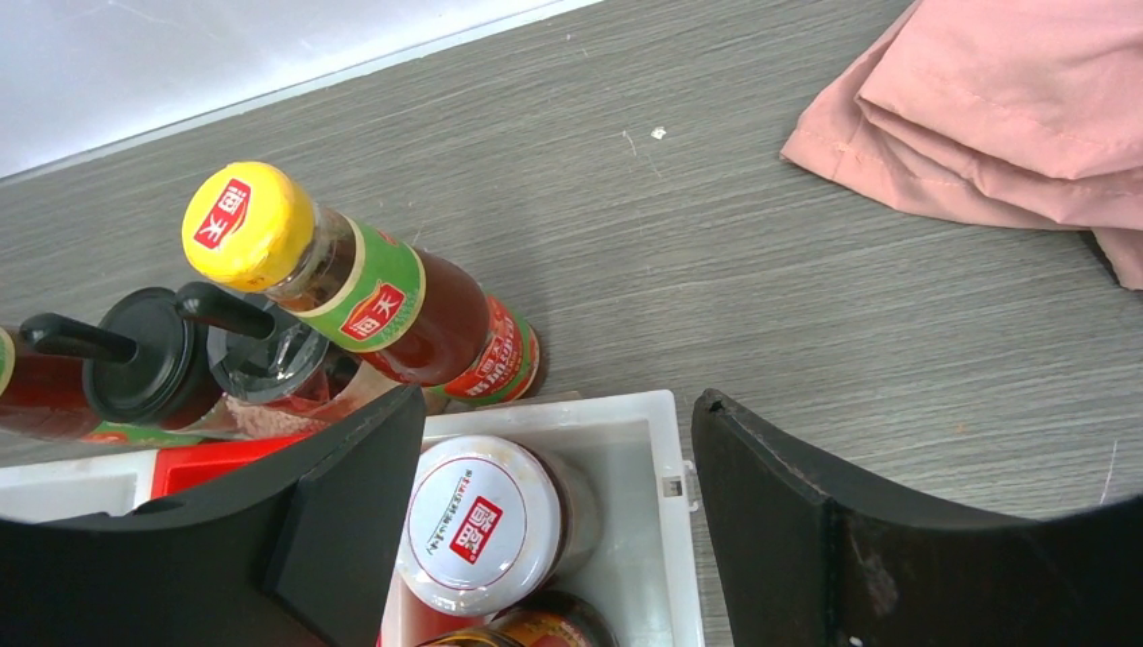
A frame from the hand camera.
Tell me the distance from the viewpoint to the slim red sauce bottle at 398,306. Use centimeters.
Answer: It's roughly 18.9 centimetres from the lens.
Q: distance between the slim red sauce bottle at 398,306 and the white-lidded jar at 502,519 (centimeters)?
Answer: About 8.0 centimetres apart.
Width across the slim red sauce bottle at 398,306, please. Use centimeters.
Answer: 3.8 centimetres
